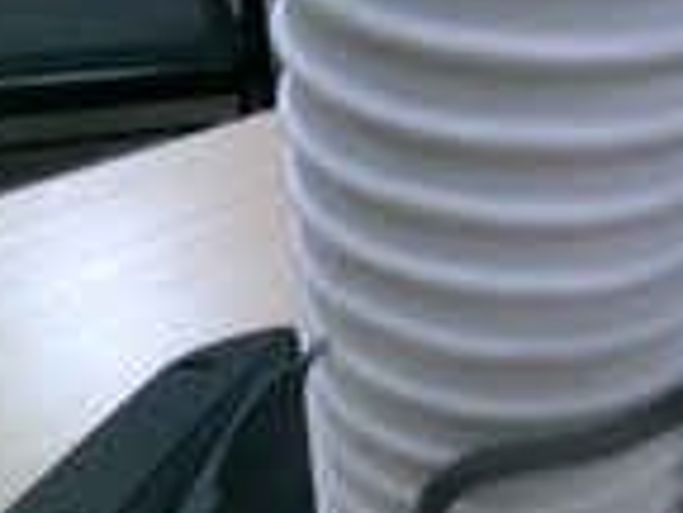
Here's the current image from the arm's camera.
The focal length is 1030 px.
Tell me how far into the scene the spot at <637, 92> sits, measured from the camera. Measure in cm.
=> 14.8
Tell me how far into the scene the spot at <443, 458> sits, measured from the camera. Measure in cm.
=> 18.9
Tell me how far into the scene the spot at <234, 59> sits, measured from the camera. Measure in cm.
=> 127.7
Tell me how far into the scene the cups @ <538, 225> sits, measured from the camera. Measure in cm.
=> 15.8
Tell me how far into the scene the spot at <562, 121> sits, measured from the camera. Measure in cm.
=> 15.0
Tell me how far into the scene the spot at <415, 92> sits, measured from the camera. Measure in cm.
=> 15.4
